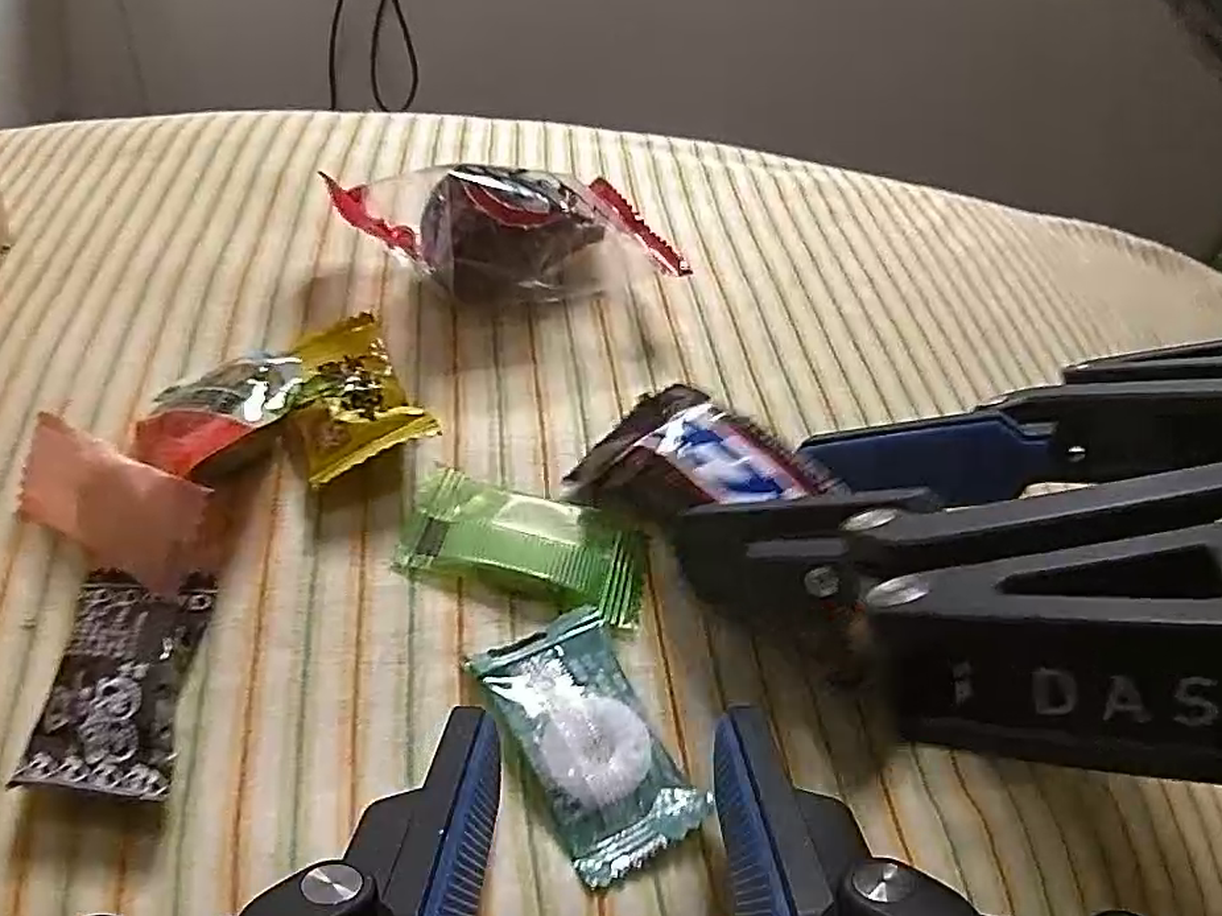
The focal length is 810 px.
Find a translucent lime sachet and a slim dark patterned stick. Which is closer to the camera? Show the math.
Translucent lime sachet: at (519, 549), depth ≈ 15.2 cm
Slim dark patterned stick: at (115, 685), depth ≈ 11.3 cm
Comparison: 11.3 < 15.2
Answer: slim dark patterned stick
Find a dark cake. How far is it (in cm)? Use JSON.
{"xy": [512, 238], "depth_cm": 18.4}
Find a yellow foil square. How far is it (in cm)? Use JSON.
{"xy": [351, 396], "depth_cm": 16.0}
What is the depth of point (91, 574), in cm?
13.2
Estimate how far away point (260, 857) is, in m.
0.109
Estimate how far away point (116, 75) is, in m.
0.469
